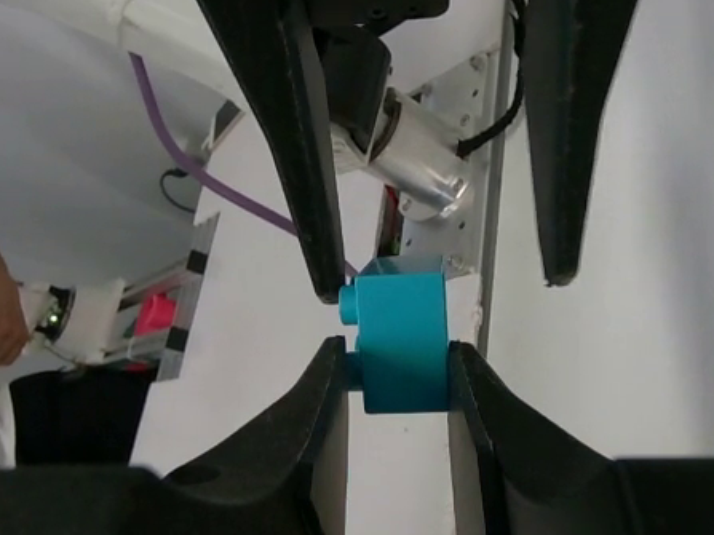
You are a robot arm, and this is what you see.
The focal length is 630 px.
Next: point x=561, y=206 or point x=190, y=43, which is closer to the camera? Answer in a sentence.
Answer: In the comparison between point x=561, y=206 and point x=190, y=43, the closer to the camera is point x=561, y=206.
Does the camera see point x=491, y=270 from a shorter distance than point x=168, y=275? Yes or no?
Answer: yes
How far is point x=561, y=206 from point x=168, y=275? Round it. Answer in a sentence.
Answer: Point x=168, y=275 lies at a distance from point x=561, y=206 of about 85cm.
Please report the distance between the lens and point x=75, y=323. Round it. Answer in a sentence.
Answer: Point x=75, y=323 has a depth from the camera of 104cm.
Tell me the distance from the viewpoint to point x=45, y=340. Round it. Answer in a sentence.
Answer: The depth at point x=45, y=340 is 103cm.
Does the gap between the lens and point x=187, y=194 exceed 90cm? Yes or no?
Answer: yes
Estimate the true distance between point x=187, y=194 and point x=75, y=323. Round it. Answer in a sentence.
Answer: The direct distance between point x=187, y=194 and point x=75, y=323 works out to 53cm.
